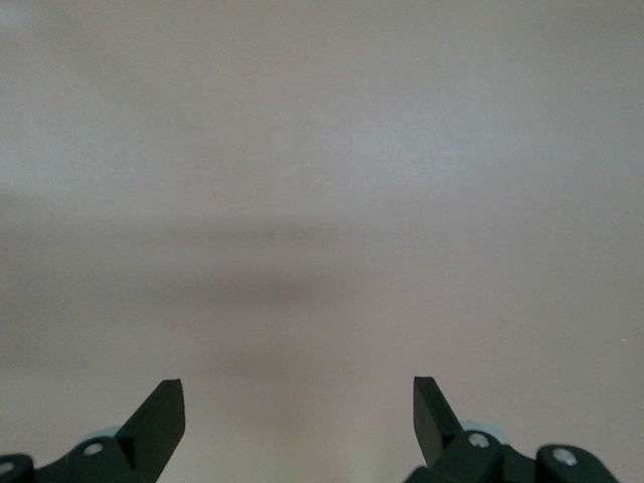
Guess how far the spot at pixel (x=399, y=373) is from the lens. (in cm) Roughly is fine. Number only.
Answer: 66
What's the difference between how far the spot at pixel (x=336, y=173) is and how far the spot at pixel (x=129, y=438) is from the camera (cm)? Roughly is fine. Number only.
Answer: 50
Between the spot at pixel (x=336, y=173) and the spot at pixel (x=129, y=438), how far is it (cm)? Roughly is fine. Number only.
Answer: 53
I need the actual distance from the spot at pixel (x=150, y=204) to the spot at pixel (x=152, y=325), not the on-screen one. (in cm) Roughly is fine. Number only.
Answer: 21
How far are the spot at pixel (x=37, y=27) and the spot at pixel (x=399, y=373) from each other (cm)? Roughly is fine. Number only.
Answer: 81
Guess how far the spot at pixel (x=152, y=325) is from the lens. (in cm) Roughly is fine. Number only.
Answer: 68
